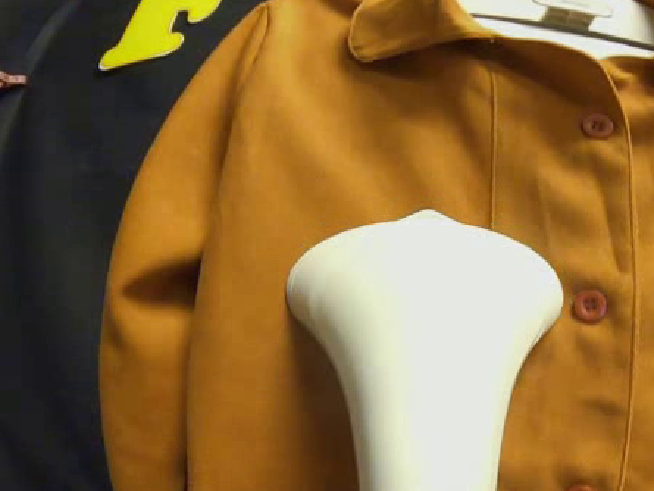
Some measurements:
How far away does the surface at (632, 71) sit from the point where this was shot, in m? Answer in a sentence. From the viewpoint of this photo, the surface at (632, 71) is 0.196 meters away.
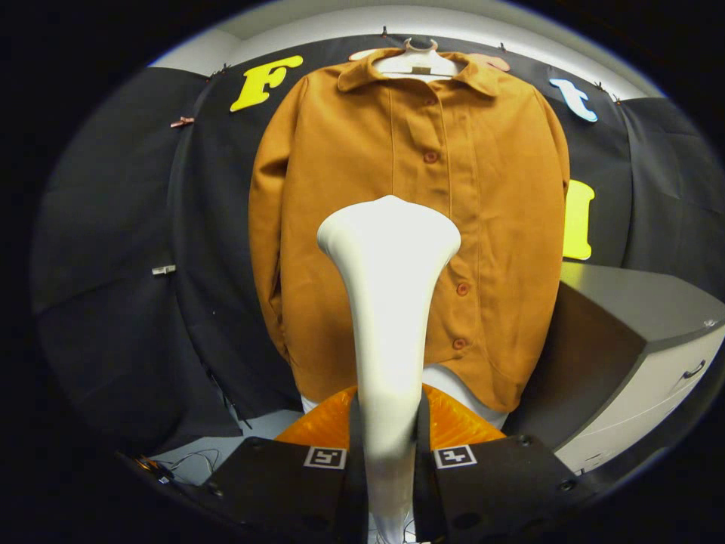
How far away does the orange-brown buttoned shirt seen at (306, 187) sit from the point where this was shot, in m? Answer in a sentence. From the viewpoint of this photo, the orange-brown buttoned shirt seen at (306, 187) is 0.269 meters away.
